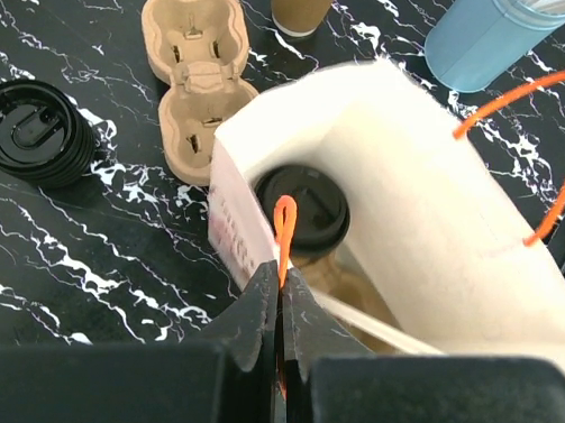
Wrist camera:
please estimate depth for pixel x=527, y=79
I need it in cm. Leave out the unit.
59.6
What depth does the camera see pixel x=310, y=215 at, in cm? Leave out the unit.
37.2
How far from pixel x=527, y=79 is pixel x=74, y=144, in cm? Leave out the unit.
57.5
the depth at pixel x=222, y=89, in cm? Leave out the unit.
45.4
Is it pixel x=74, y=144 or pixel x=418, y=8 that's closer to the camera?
pixel x=74, y=144
